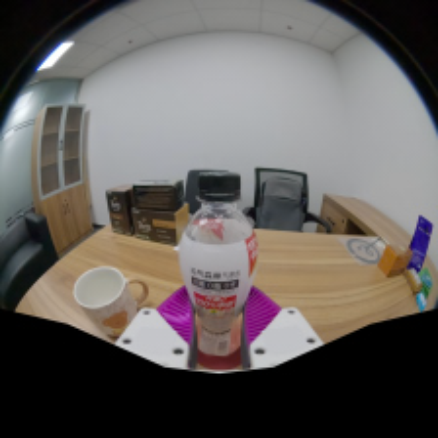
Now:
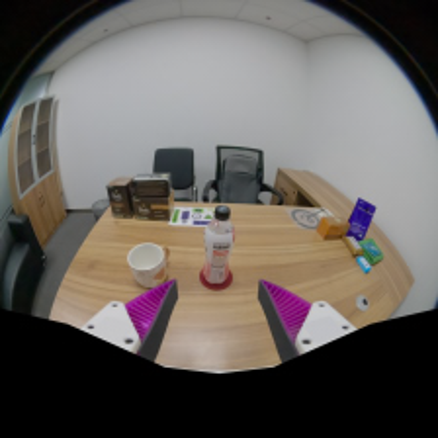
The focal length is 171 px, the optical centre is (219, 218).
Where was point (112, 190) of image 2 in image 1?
[111, 197]
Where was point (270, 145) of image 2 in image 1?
[314, 170]
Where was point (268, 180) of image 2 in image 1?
[313, 209]
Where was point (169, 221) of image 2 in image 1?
[175, 246]
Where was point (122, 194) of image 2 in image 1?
[120, 203]
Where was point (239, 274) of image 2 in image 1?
hidden
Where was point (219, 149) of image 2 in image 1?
[259, 171]
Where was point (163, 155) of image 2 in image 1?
[196, 176]
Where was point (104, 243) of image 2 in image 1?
[88, 258]
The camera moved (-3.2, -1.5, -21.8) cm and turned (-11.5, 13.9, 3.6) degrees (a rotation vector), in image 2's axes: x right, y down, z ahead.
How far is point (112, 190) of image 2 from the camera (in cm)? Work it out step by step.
In image 1: (111, 197)
Lens distortion: too large to triangulate
Estimated depth: about 56.1 cm
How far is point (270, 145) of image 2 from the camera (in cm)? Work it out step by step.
In image 1: (314, 170)
Lens distortion: too large to triangulate
Estimated depth: about 171.8 cm
